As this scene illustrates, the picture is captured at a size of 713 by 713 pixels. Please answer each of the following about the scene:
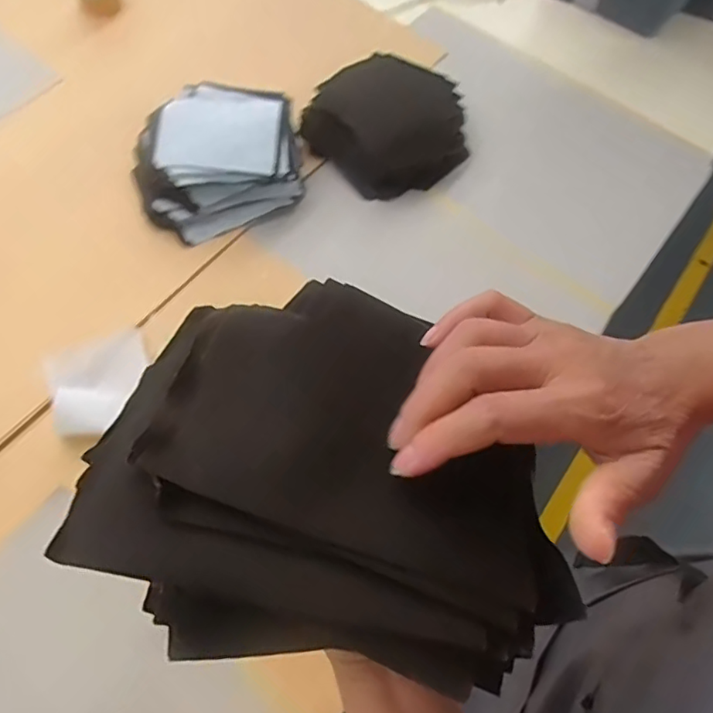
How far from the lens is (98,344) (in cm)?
68.6

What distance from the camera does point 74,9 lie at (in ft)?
3.02

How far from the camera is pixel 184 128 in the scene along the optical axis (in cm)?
74.8

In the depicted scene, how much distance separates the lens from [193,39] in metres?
0.96

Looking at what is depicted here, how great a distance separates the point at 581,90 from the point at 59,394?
0.90 meters

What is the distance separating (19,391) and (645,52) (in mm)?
1135

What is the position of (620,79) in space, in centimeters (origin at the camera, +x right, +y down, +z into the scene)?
(47.0, -49.3, 101.9)

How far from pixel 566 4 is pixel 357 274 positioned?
661 millimetres

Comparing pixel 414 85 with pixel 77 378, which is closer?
pixel 77 378

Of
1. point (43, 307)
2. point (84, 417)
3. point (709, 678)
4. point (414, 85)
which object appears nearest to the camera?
point (709, 678)

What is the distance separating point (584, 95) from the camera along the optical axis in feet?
3.10

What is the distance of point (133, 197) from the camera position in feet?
2.50

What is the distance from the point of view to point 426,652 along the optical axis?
22.3 cm

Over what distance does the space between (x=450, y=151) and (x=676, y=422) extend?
630 mm

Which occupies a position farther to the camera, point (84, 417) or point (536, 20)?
point (536, 20)

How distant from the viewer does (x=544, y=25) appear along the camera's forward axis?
98.0 cm

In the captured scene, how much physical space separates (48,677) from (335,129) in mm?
712

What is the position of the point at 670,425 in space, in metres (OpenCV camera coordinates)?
(0.139, 0.031, 0.254)

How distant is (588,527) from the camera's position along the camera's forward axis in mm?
213

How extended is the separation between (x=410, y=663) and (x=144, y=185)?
0.71m

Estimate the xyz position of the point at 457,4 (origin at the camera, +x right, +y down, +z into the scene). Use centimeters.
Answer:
(17.0, -59.3, 96.3)

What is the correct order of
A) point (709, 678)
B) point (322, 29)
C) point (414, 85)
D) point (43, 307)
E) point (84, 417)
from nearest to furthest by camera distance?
1. point (709, 678)
2. point (84, 417)
3. point (43, 307)
4. point (414, 85)
5. point (322, 29)

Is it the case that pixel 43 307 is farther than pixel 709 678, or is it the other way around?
pixel 43 307
